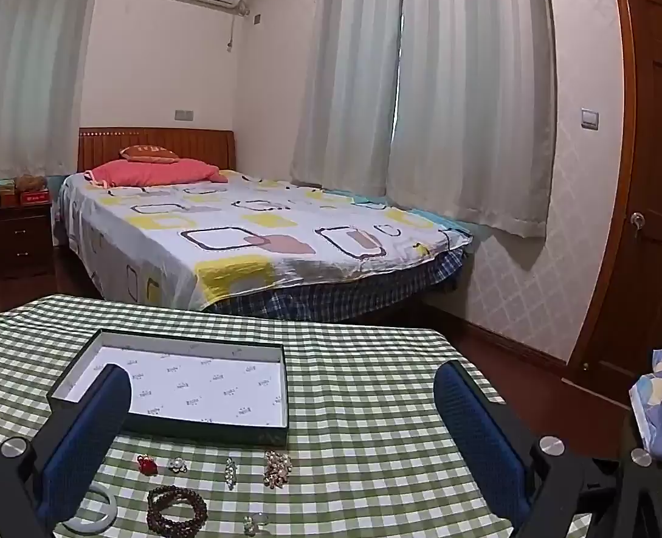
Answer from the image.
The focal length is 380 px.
Input: Distance from camera: which is greater, point (167, 127) or point (104, 198)?
Output: point (167, 127)
Input: I'm trying to tell which is farther from the camera, point (569, 191) or point (247, 26).
Output: point (247, 26)
Input: Estimate the camera's range to point (151, 188). Measure in feet.
Output: 6.6 feet
